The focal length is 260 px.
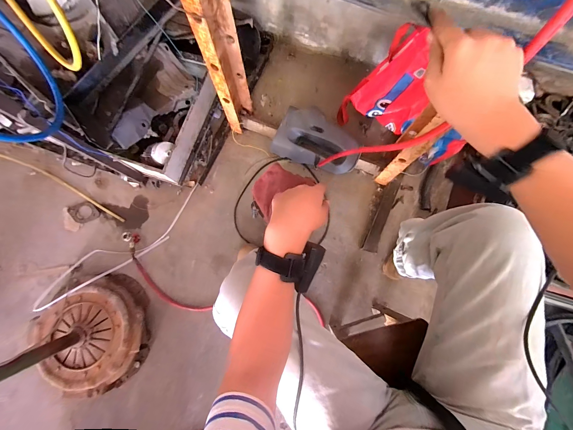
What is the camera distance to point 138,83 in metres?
0.78

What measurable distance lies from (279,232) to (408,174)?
75.5 centimetres

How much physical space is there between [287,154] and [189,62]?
17.38 inches

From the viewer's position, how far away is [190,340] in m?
0.84

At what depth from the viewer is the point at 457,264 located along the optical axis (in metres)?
0.44

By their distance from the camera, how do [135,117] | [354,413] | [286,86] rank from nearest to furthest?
[354,413] < [135,117] < [286,86]

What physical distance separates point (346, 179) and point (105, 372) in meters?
0.97

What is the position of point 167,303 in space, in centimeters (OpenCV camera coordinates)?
(-40.2, 30.0, 86.3)

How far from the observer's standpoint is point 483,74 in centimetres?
24.7

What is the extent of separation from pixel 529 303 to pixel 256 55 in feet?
3.62

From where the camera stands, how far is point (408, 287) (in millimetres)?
821

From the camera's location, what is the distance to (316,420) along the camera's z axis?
0.39 meters

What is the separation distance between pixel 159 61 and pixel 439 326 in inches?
40.65

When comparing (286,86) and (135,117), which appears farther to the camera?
(286,86)

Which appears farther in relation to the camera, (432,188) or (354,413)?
(432,188)

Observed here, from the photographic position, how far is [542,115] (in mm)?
810

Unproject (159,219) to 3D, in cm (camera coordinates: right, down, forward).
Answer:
(-46.1, 1.6, 92.6)

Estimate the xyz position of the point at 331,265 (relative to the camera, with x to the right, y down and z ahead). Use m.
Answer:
(0.150, 0.170, 0.860)

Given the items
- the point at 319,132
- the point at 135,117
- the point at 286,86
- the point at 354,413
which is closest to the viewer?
the point at 354,413

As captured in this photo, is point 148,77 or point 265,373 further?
point 148,77

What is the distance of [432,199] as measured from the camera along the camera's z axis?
2.917ft

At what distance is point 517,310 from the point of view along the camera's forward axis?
37.4 centimetres

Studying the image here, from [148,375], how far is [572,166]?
109.1 centimetres
